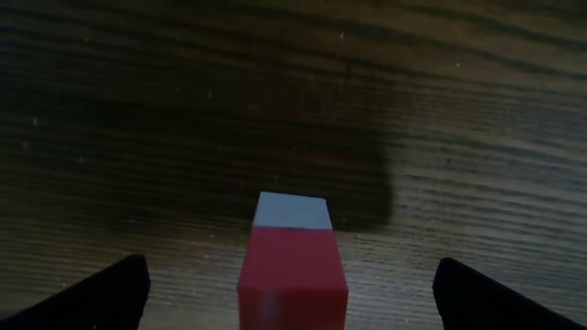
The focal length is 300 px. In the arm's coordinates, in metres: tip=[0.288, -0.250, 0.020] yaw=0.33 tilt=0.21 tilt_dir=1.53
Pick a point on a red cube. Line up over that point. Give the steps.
Red cube: at (292, 269)
Spot straight below the gripper: (286, 234)
Error right in the image ≈ 0.002 m
Error up in the image ≈ 0.017 m (measured in the arm's xy plane; from this camera angle, the point appears below the landing spot)
Image right, in the arm's axes = (cos(yaw), sin(yaw)) = (cos(0.33), sin(0.33)) = (0.946, 0.324)
Image up, in the arm's axes = (-sin(yaw), cos(yaw)) = (-0.324, 0.946)
Move = error right * image right + error up * image up = 0.002 * (0.946, 0.324) + 0.017 * (-0.324, 0.946) = (-0.004, 0.017) m
New position = tip + move = (0.288, -0.250) + (-0.004, 0.017) = (0.284, -0.233) m
Distance to move = sqrt((-0.004)^2 + 0.017^2) = 0.017 m
Lined up before moving (within 0.02 m)? 0.017 < 0.02, so yes
